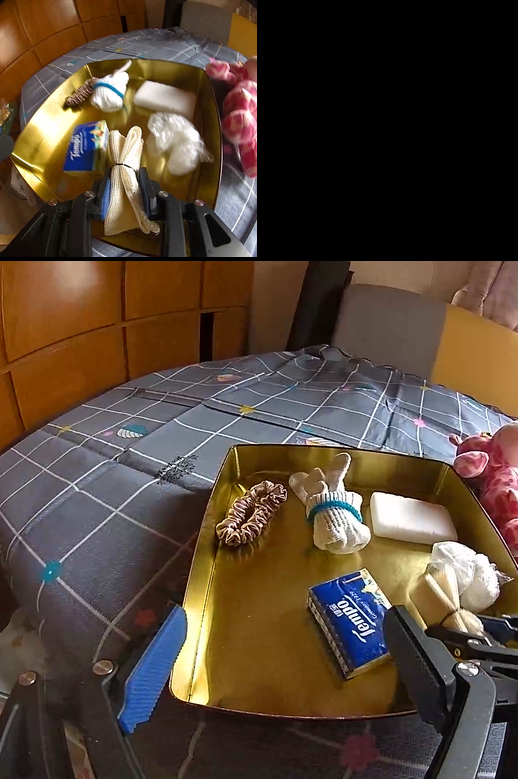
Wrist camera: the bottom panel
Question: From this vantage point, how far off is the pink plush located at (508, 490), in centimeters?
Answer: Somewhere near 24.3 centimeters.

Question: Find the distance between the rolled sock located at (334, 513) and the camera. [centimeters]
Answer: About 24.5 centimeters.

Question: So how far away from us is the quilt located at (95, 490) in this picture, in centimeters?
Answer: I'd say 33.7 centimeters.

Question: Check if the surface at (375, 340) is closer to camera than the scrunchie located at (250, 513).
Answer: no

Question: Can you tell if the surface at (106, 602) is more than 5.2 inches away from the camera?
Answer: yes

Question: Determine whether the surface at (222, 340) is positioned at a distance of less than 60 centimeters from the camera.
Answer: no

